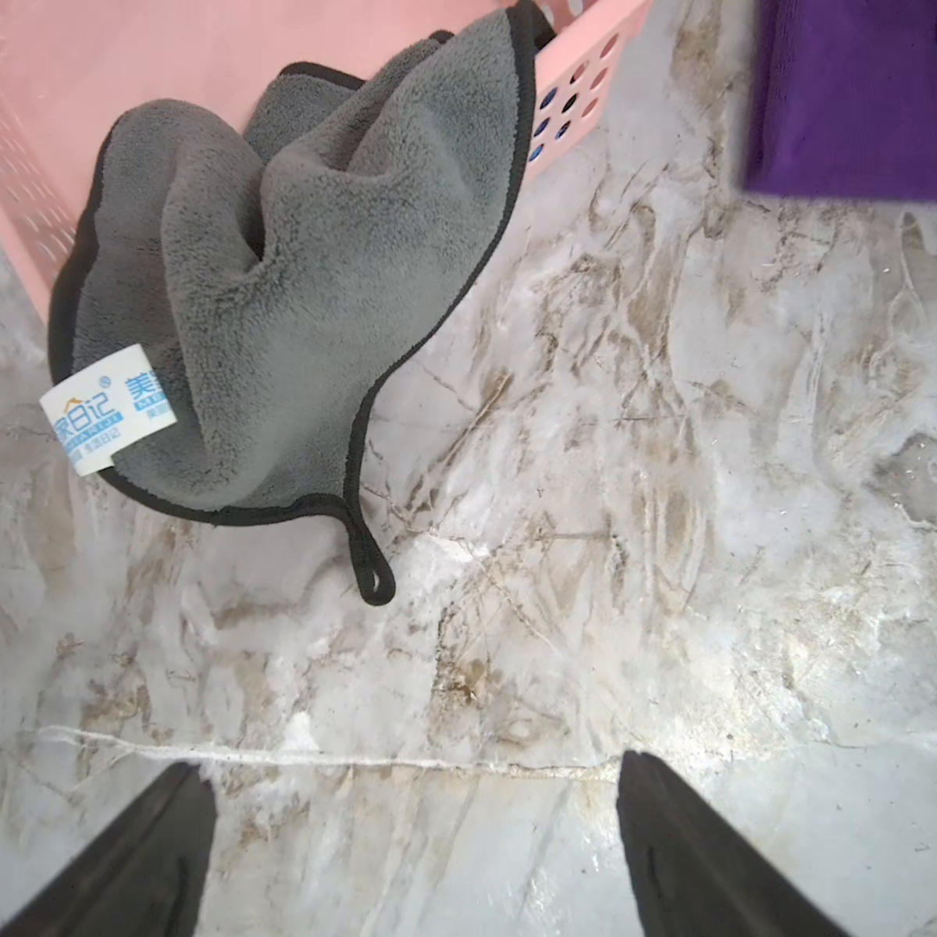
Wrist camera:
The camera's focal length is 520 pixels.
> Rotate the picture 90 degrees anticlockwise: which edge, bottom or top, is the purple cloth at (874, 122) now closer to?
top
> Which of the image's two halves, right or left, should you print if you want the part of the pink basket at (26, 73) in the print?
left
